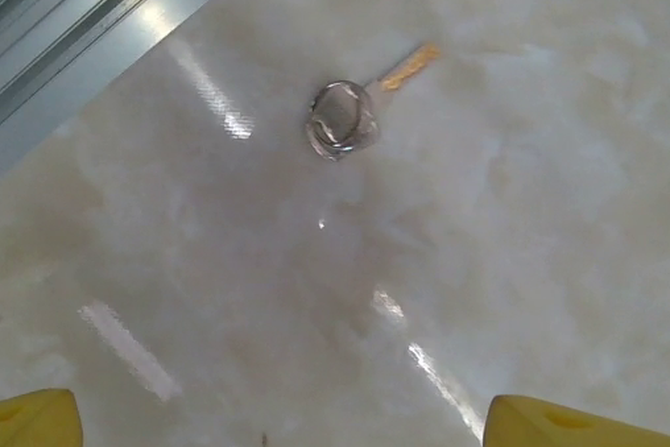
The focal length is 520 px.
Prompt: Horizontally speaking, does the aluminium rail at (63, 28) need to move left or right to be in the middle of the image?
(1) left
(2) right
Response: (2)

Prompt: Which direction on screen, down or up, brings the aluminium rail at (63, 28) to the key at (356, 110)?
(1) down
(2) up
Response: (1)

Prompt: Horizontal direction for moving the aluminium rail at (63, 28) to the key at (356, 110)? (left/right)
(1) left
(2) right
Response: (2)

